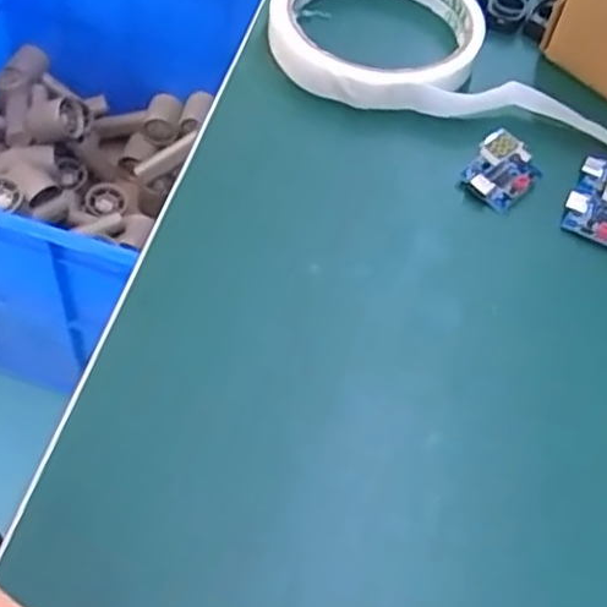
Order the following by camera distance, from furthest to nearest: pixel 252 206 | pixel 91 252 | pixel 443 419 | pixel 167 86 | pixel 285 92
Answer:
pixel 167 86
pixel 91 252
pixel 285 92
pixel 252 206
pixel 443 419

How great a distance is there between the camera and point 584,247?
0.954 ft

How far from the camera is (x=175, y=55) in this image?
41.44 inches

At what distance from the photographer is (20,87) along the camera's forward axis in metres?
1.095

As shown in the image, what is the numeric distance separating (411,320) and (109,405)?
0.107 meters

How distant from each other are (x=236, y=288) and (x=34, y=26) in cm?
96.6

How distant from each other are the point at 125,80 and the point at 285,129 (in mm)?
870

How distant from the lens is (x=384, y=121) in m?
0.323

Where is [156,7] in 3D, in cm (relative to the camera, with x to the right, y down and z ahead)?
(-19.4, -39.0, 100.8)

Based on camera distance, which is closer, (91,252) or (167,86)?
(91,252)

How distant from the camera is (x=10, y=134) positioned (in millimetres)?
1040

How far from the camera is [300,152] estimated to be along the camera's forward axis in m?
0.308

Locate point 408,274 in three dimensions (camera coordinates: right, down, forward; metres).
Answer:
(0.036, -0.011, 0.274)

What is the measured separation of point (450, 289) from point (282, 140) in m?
0.093

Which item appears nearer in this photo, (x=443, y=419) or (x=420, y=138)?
(x=443, y=419)

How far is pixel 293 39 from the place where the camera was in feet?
1.037

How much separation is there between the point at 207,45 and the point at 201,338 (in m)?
0.827

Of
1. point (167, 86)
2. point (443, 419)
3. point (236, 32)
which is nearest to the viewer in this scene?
point (443, 419)

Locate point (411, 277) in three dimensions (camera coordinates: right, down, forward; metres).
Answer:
(0.037, -0.010, 0.274)

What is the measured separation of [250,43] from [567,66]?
0.454 feet

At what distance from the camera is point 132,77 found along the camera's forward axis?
1.106 meters

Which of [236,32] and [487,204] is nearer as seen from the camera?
[487,204]

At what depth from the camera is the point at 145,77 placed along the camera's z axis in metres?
1.100
